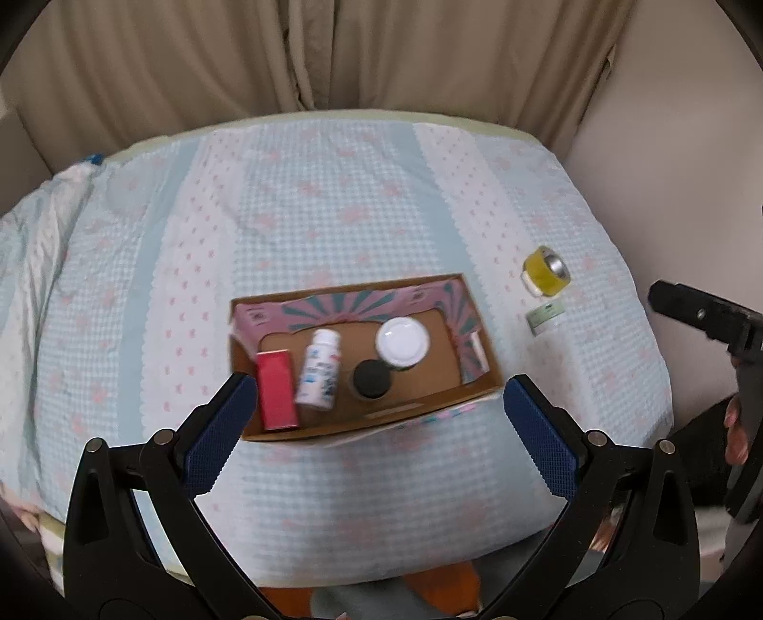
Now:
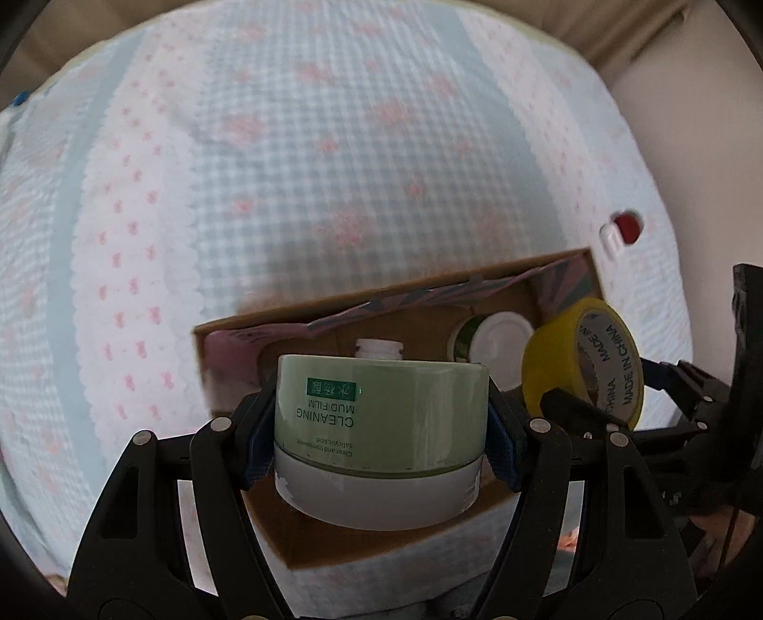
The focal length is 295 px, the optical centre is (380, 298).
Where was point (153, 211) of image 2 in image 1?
[211, 262]
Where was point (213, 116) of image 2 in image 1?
[248, 212]
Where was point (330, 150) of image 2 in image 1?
[314, 236]
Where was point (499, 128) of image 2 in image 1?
[429, 214]
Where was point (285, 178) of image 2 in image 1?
[287, 251]
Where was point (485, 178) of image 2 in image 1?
[412, 248]
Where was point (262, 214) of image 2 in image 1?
[273, 269]
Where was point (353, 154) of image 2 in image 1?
[326, 239]
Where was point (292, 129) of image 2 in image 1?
[293, 224]
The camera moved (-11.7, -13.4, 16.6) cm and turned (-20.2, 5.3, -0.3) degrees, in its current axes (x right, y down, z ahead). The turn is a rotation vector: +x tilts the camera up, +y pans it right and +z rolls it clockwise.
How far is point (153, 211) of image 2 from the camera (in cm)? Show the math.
Same point in image 1: (211, 262)
Lens distortion: too large to triangulate
Depth ≈ 23.3 cm
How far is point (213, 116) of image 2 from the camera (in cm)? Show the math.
Same point in image 1: (248, 212)
Lens distortion: too large to triangulate
Depth ≈ 25.7 cm
